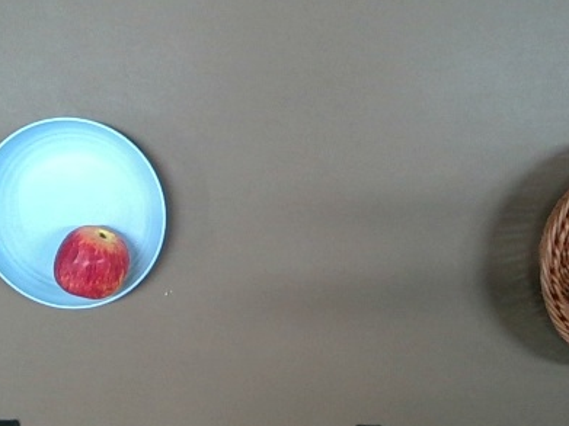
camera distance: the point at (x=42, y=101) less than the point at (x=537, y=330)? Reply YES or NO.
YES
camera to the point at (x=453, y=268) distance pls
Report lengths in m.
about 0.634 m
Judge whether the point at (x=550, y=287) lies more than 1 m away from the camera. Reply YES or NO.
NO
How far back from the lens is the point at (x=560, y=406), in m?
about 0.668 m
